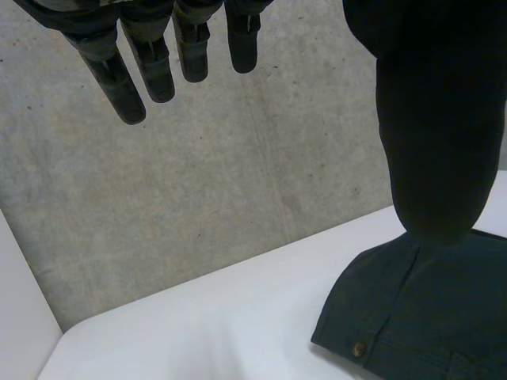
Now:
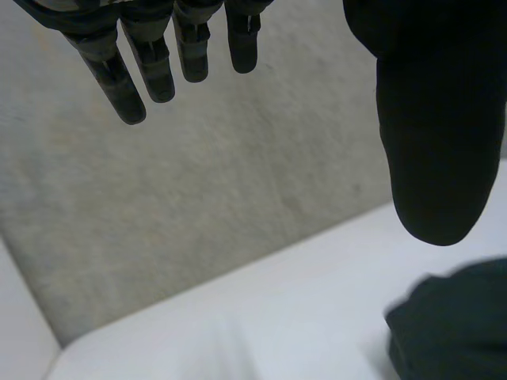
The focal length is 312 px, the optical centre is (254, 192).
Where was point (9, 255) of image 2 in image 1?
[15, 240]
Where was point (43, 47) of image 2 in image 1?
[55, 38]
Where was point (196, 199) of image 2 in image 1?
[197, 194]
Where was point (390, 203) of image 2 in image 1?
[390, 206]
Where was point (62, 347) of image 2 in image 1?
[63, 331]
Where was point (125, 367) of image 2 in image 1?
[123, 353]
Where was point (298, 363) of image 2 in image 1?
[288, 358]
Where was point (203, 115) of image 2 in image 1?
[208, 113]
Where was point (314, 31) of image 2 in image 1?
[322, 33]
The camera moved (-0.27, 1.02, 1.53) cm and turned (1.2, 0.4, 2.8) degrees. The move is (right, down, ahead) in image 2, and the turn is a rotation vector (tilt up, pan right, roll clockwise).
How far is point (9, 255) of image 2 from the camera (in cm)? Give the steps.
In image 1: (15, 240)
Lens distortion: small
Without the rotation = (15, 240) rotated by (-1.2, -0.4, -2.8) degrees = (13, 259)
Parallax in x = 13 - 9 = 4 px, too small to triangulate
Depth by eye ≈ 62.5 cm
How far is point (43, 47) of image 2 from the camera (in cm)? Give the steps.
In image 1: (55, 38)
Lens distortion: small
Without the rotation = (55, 38) rotated by (-1.2, -0.4, -2.8) degrees = (47, 55)
Parallax in y = 55 - 47 = 8 px, too small to triangulate
Depth by eye ≈ 59.6 cm
